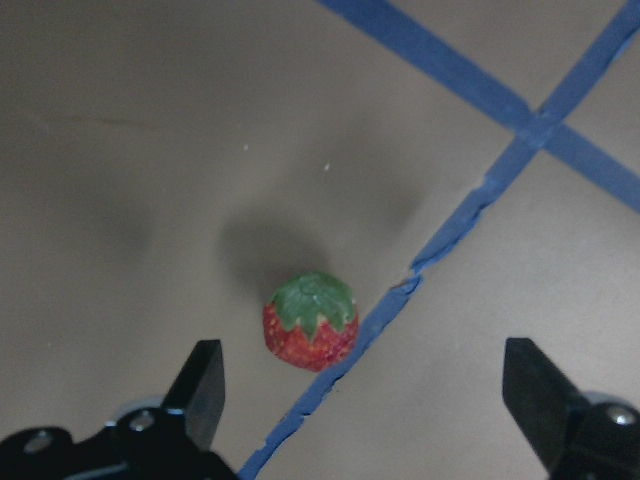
Before I pick it up, is the small red strawberry at (310, 317) wider than 5 cm? Yes or no?
no

Tell me how far into the scene the small red strawberry at (310, 317) sits, measured from the camera.
Around 14.4 cm.

